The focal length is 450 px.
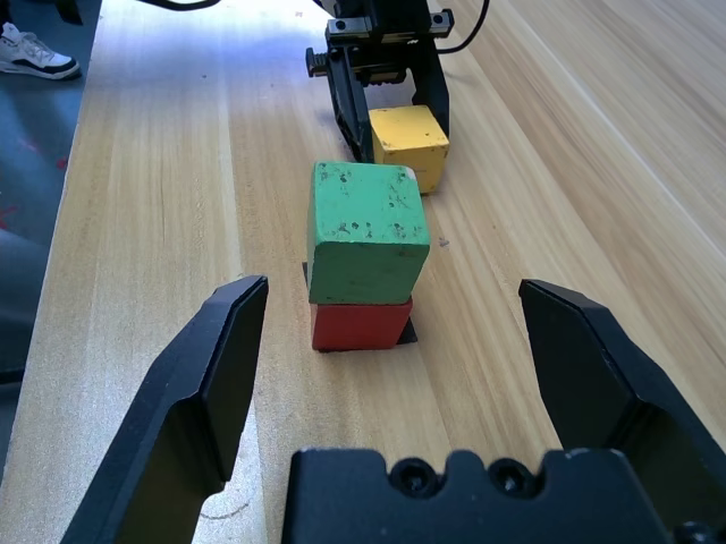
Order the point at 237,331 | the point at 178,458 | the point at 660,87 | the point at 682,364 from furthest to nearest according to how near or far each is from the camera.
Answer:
the point at 660,87
the point at 682,364
the point at 237,331
the point at 178,458

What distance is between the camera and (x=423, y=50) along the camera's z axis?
28.1 centimetres

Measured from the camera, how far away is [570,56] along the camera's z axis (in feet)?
1.425

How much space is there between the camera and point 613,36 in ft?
1.560

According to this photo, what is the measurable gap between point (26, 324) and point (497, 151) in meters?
0.421

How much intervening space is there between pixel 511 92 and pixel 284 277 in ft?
0.889

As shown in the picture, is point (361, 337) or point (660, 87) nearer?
point (361, 337)

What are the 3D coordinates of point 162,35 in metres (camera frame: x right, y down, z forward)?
(-0.153, -0.187, 0.350)

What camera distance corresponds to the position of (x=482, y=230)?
276mm

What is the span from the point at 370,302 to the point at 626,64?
1.411 feet

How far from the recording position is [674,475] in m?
0.073

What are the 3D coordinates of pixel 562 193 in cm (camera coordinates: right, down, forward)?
(14.2, -5.5, 30.9)

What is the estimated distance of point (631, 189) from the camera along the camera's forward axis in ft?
1.061

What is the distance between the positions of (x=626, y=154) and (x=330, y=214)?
0.303 metres

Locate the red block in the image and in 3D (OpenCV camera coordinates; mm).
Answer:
(361, 326), at (2, 24, 197)

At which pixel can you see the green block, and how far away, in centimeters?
(369,232), 15.2 centimeters

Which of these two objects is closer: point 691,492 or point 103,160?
point 691,492

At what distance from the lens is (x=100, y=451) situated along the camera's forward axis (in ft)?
0.563

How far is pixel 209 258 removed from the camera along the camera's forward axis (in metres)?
0.233
